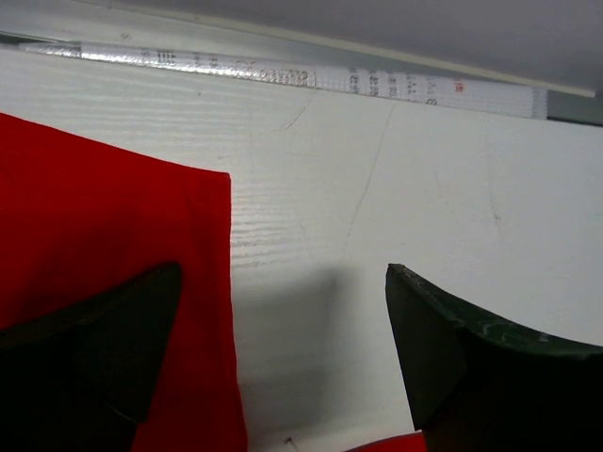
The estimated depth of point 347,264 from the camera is 7.2 in.
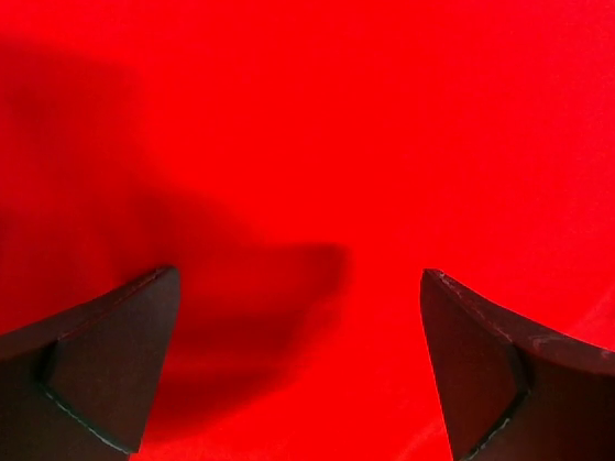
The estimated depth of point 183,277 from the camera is 5.7 in.
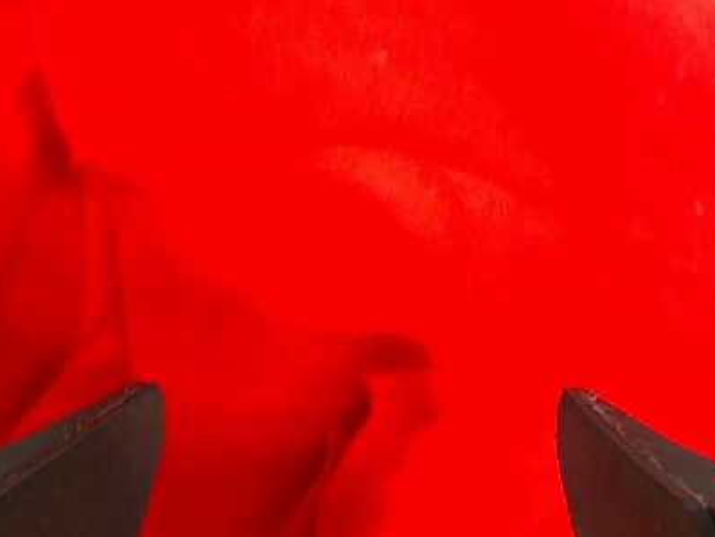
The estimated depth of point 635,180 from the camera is 7.7 in.
